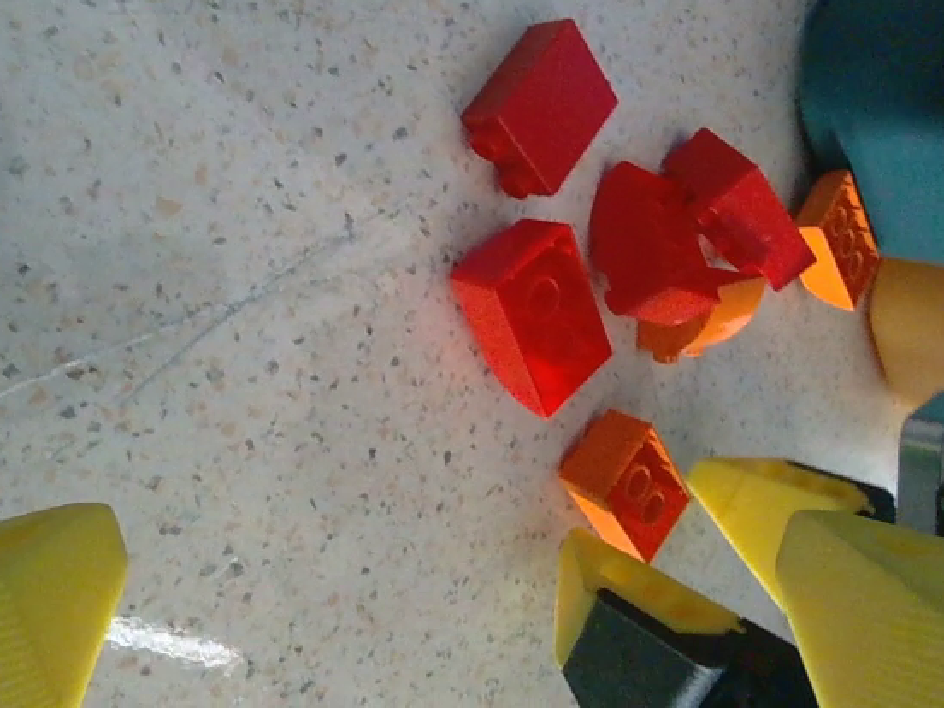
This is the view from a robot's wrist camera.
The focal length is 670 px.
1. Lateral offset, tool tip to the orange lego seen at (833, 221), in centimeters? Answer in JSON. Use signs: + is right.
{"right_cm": 16.5}
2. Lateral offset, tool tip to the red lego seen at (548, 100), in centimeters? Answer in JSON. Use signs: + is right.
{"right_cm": 2.6}
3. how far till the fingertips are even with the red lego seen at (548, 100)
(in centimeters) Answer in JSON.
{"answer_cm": 11.8}
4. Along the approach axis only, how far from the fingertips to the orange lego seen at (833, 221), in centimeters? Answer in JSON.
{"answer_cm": 20.5}
